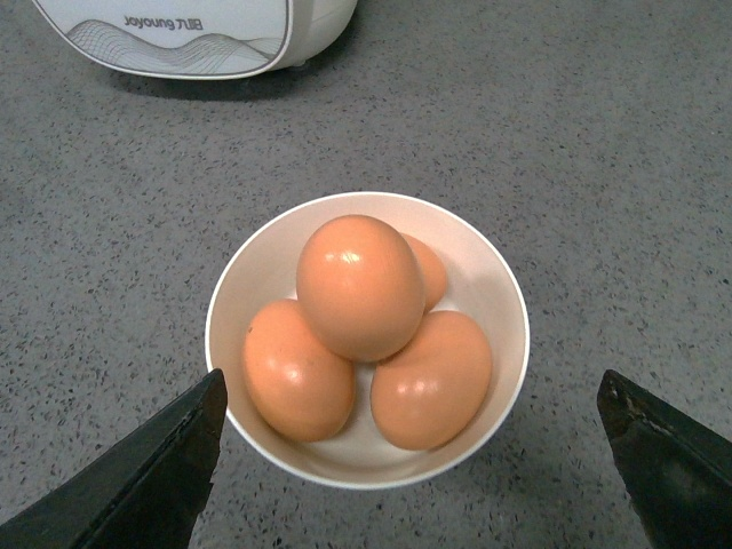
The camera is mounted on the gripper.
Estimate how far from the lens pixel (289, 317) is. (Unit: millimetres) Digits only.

169

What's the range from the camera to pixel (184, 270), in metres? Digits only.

0.231

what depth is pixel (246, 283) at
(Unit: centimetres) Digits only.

18.3

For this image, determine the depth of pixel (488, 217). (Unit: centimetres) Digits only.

24.6

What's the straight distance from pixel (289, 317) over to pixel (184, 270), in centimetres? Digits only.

9.1

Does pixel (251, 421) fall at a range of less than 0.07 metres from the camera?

No

